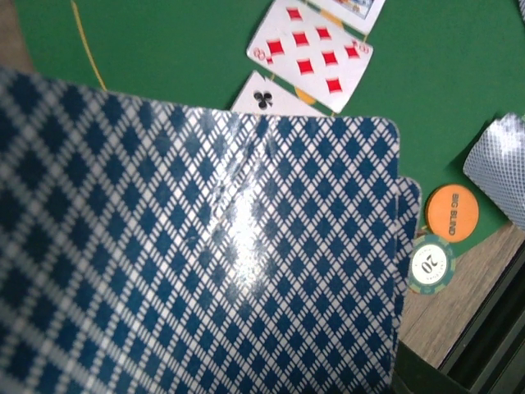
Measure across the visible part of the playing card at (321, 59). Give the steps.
Physical span ≈ 8.5 cm
Opposite edges: (262, 22), (358, 82)
Apparent span = √((358 - 262)² + (82 - 22)²) = 113 px
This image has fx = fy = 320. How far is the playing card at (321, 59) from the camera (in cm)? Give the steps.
Distance = focal length × physical span / apparent span = 320 × 8.5 / 113 = 24.1 cm
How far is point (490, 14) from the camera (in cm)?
27.3
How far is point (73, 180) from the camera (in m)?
0.048
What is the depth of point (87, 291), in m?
0.050
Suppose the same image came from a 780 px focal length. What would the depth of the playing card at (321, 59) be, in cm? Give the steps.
Distance = focal length × physical span / apparent span = 780 × 8.5 / 113 = 58.7 cm
